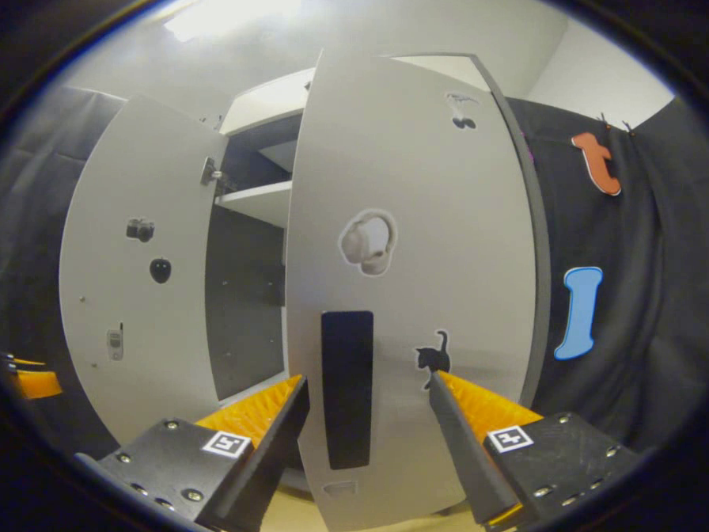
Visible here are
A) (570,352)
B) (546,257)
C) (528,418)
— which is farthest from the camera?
(570,352)

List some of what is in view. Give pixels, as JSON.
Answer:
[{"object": "black vertical handle", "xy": [346, 389]}]

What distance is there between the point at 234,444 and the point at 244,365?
456 millimetres

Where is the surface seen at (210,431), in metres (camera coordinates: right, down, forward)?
(-0.058, 0.072, 0.067)

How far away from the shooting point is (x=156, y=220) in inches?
11.36

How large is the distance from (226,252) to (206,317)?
0.138m

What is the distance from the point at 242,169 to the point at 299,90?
20.8cm

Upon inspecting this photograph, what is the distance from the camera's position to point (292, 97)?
1.177 feet

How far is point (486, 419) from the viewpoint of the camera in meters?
0.081

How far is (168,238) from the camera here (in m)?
0.312

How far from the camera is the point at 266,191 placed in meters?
0.373

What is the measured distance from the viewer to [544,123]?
1.791ft

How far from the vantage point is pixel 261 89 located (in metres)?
0.394

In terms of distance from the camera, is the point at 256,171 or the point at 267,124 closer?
the point at 267,124

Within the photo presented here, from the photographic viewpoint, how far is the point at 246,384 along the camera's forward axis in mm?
444

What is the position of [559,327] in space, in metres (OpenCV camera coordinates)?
(0.555, 0.186, 0.504)

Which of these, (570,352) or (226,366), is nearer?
(226,366)

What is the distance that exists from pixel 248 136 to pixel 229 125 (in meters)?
0.056
